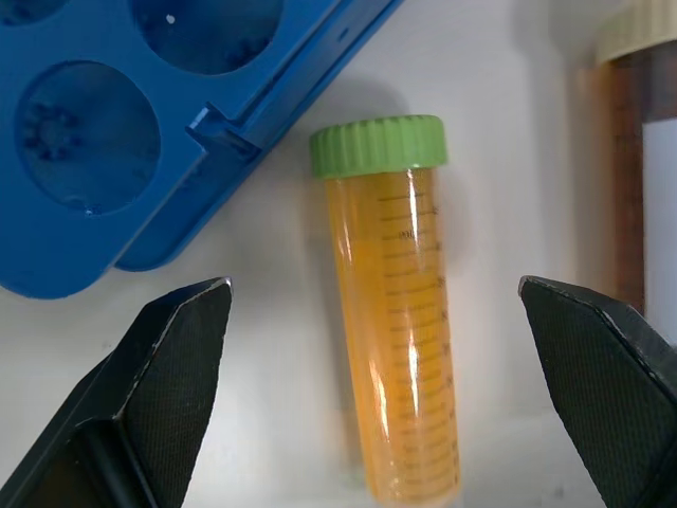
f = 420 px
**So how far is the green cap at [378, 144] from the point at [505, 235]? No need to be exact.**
About 0.05 m

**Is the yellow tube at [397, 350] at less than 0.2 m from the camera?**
Yes

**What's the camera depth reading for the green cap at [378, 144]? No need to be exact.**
About 0.10 m

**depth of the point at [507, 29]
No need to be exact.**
About 0.11 m

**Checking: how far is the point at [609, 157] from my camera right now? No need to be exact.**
About 0.12 m

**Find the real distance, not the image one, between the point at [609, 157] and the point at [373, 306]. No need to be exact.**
About 0.08 m

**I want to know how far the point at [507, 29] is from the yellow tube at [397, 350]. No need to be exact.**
About 0.09 m

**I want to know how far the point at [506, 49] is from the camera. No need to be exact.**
About 0.11 m

